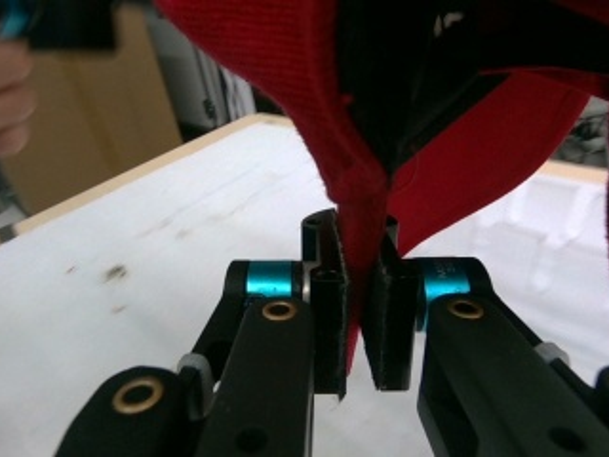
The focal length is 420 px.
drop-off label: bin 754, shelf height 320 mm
- I want to know how far the surface at (299,48) is from the camera. Report lengths in cm. A rough figure will do. Tell me briefly.
- It's about 6 cm away.
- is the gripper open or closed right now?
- It's closed, pinching some material between its jaws.
- Please estimate how far the red fabric at (356,143) lies from the surface at (164,29). Report lengths in cm. A rough figure will do. Tell me briefly.
- Close to 231 cm.
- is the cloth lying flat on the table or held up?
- It's held up off the table, hanging in folds.
- Give me the depth of the surface at (164,29). Report lengths in cm. A rough figure will do. Tell me briefly.
- Around 205 cm.
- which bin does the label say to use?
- The label says bin 754.
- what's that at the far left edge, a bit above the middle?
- It looks like part of a person's hand, with blurry fingers showing.
- At what distance from the camera does the red fabric at (356,143) appear, in cm? A rough figure will do. Tell me briefly.
- Roughly 7 cm from the viewpoint.
